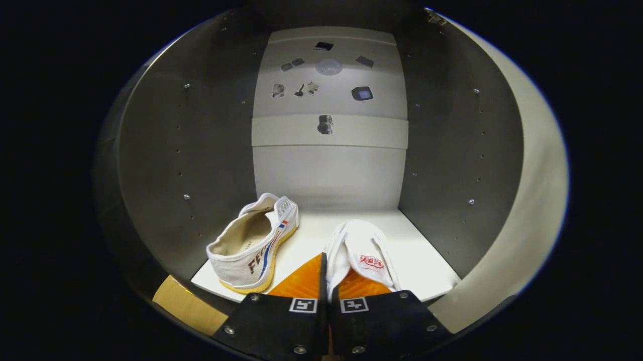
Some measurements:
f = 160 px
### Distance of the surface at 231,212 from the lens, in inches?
It's 9.8 inches away.

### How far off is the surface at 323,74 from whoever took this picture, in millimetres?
The depth is 274 millimetres.

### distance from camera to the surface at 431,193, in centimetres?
The surface at 431,193 sits about 23.1 centimetres away.

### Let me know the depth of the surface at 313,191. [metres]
The camera is 0.349 metres from the surface at 313,191.

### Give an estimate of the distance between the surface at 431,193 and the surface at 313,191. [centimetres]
Close to 23.2 centimetres.

